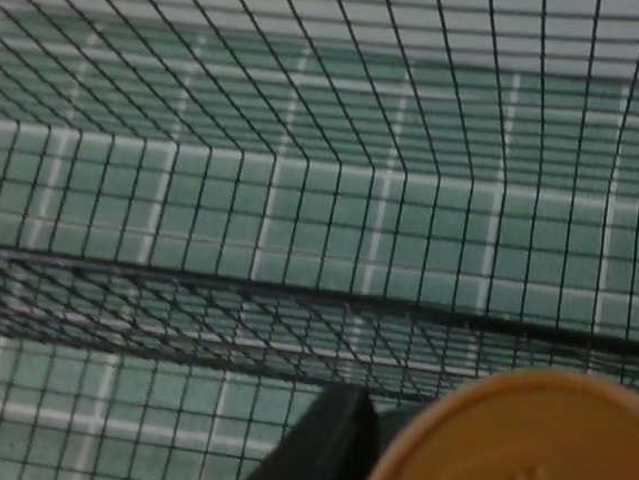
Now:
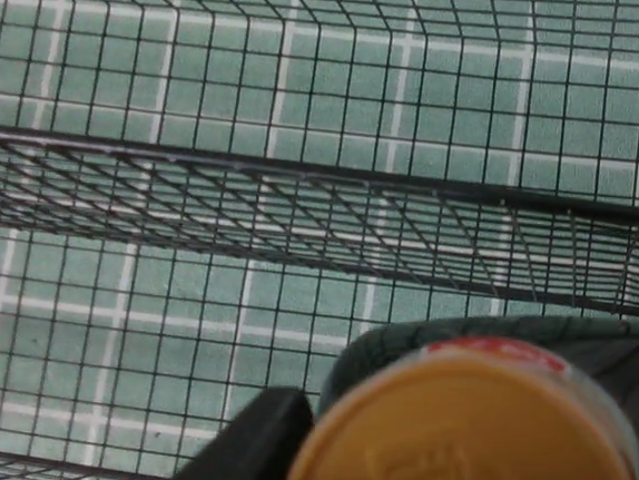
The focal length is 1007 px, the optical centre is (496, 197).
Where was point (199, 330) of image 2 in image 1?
[173, 438]
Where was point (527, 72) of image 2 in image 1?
[497, 206]
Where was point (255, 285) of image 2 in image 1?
[230, 396]
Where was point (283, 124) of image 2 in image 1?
[268, 247]
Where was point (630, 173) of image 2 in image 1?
[591, 300]
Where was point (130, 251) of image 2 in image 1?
[113, 361]
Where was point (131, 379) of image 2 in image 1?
out of view
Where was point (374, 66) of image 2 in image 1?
[357, 197]
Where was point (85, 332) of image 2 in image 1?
[63, 437]
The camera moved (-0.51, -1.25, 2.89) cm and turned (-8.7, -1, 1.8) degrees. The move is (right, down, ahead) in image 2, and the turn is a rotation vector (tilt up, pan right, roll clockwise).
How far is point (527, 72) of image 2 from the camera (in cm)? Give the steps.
In image 1: (497, 206)
Lens distortion: small
With the camera's turn undone = (497, 206) rotated by (8.7, 1, -1.8) degrees = (513, 52)
Parallax in y = 52 - 72 = -20 px
Pixels from centre = 52 - 197 = -145 px
Depth = (focal length * move down - pixels from centre * move ahead) / parallax = (1007 * (-1.25) - (-145) * 2.89) / (-20) = (-1258.75 - (-419.05)) / (-20) = -839.7 / (-20) = 42.0 cm
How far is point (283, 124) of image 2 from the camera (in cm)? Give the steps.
In image 1: (268, 247)
Lens distortion: small
With the camera's turn undone = (268, 247) rotated by (8.7, 1, -1.8) degrees = (285, 101)
Parallax in y = 101 - 124 = -23 px
Pixels from centre = 101 - 197 = -96 px
Depth = (focal length * move down - pixels from centre * move ahead) / parallax = (1007 * (-1.25) - (-96) * 2.89) / (-23) = (-1258.75 - (-277.44)) / (-23) = -981.31 / (-23) = 42.7 cm
